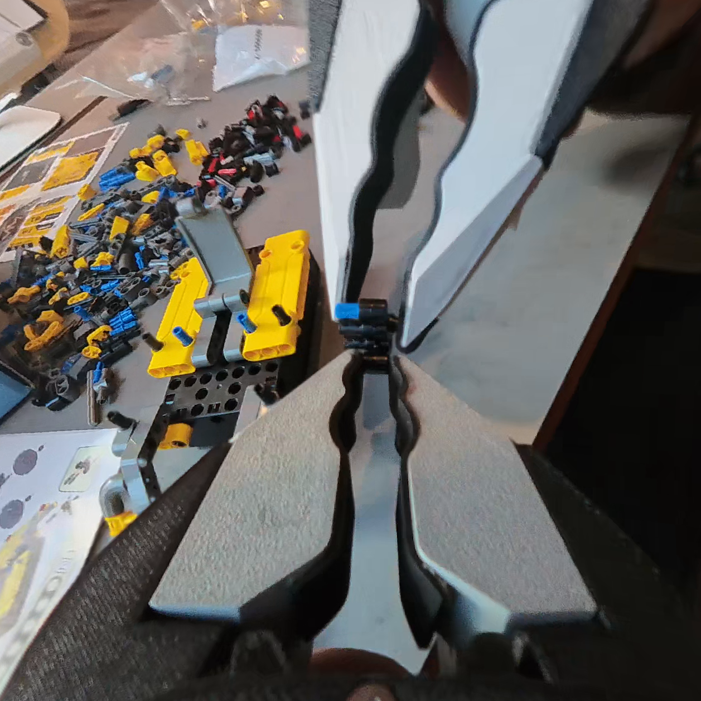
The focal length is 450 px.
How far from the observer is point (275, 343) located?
0.188 metres

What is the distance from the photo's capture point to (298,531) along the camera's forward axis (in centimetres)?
7.3

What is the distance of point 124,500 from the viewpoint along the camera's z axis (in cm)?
18.2

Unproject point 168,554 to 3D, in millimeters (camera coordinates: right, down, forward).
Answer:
(-29, 33, 70)

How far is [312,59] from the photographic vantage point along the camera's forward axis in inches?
5.84

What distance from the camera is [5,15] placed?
0.487m

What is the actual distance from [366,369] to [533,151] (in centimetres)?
7.5

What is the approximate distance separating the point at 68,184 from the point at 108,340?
254mm

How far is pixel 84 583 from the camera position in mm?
66

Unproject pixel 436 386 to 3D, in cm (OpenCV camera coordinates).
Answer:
(2.2, 1.0, 11.3)

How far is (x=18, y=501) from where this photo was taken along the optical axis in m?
0.226

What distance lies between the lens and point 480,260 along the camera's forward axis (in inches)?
5.40

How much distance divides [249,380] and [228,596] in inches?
5.20

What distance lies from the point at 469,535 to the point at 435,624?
16 mm

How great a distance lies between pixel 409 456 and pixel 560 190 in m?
0.204

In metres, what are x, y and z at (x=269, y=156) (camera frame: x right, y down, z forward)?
(-0.058, -0.137, 0.351)

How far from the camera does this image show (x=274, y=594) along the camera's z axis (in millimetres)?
63

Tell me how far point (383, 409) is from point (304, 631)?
12.8 cm
